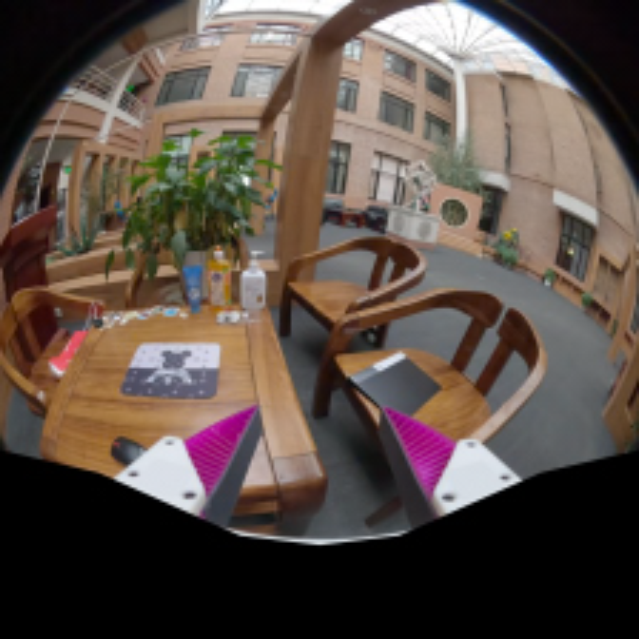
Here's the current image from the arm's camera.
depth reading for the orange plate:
No orange plate visible.
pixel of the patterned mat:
(172, 369)
